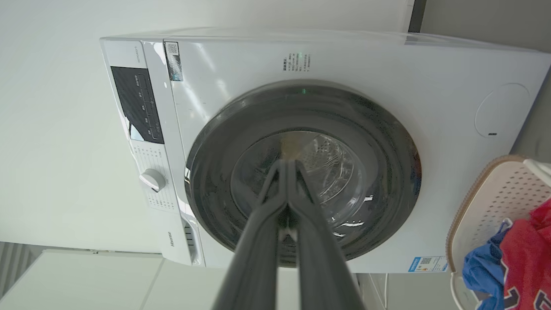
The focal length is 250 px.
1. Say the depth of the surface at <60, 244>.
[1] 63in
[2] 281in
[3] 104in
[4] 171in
1
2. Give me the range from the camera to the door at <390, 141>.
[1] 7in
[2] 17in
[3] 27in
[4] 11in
2
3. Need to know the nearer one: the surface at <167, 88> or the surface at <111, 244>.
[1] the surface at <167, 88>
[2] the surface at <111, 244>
1
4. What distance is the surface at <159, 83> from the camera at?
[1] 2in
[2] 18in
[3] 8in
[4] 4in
2
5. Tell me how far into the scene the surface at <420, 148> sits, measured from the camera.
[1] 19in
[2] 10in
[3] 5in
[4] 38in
1
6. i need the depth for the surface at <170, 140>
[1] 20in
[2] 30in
1
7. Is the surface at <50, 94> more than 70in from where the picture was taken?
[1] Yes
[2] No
2
